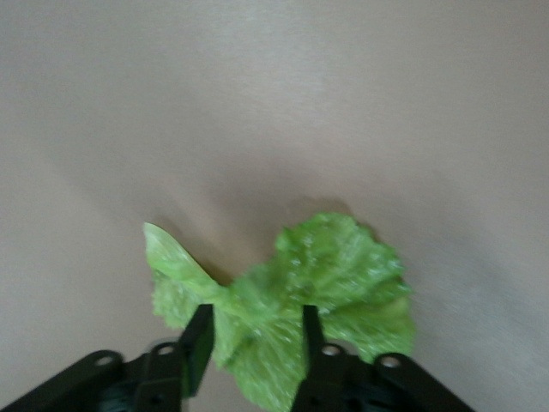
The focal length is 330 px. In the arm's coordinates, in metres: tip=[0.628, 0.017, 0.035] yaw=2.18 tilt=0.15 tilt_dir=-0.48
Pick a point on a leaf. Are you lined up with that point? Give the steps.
Leaf: pixel (288, 301)
Going straight down, the gripper lands at: (266, 309)
Error right in the image ≈ 0.013 m
Error up in the image ≈ 0.002 m
Image right, in the arm's axes = (cos(yaw), sin(yaw)) = (cos(2.18), sin(2.18)) = (-0.572, 0.820)
Image up, in the arm's axes = (-sin(yaw), cos(yaw)) = (-0.820, -0.572)
Move = error right * image right + error up * image up = 0.013 * (-0.572, 0.820) + 0.002 * (-0.820, -0.572) = (-0.009, 0.010) m
Goal = tip + move = (0.628, 0.017) + (-0.009, 0.010) = (0.619, 0.027) m
Length of the move = sqrt((-0.009)^2 + 0.010^2) = 0.013 m
Lined up (within 0.02 m)? 0.013 < 0.02, so yes
